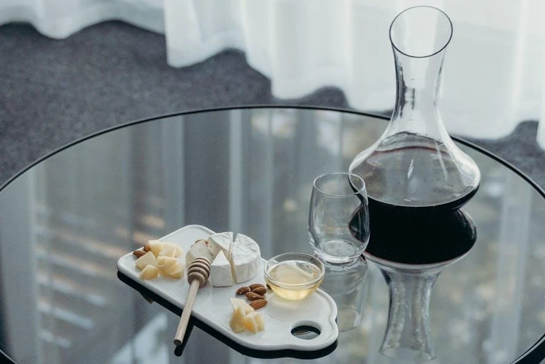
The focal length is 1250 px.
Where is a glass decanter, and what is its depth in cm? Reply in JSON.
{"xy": [418, 124], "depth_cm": 169.9}
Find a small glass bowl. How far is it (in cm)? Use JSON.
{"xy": [293, 275], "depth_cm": 153.0}
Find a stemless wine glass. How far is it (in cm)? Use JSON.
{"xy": [338, 216], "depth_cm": 158.5}
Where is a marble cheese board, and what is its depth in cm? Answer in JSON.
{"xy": [222, 307], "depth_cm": 150.1}
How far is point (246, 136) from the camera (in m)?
1.947
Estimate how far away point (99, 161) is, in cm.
188.5
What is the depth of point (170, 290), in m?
1.538
